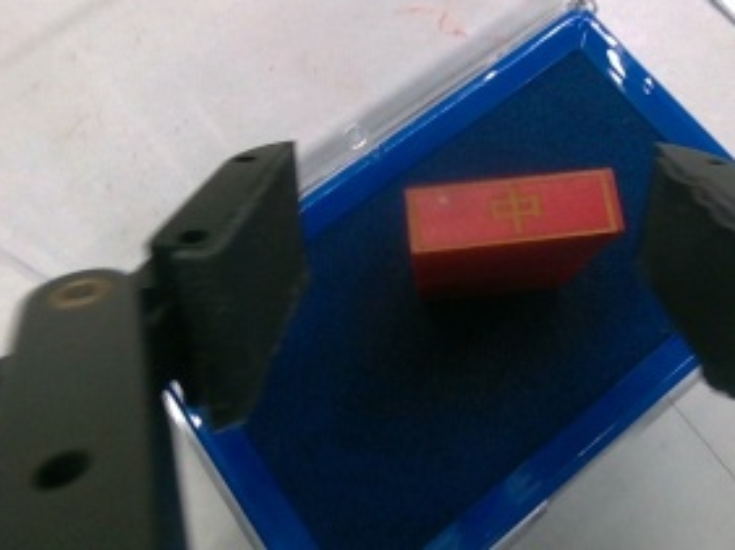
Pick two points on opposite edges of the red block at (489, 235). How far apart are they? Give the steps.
Actual span ≈ 3.5 cm
Endpoints: (408, 244), (624, 222)
Span in the image = sqrt((624 - 408)^2 + (244 - 222)^2) = 217 px
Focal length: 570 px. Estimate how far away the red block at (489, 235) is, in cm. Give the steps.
Depth = focal length * actual span / span in the image = 570 * 3.5 / 217 = 9.2 cm
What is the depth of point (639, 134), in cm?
13.5
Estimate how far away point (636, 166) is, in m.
0.13
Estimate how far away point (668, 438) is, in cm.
13.0
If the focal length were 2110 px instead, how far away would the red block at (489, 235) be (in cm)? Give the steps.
Depth = focal length * actual span / span in the image = 2110 * 3.5 / 217 = 34.0 cm
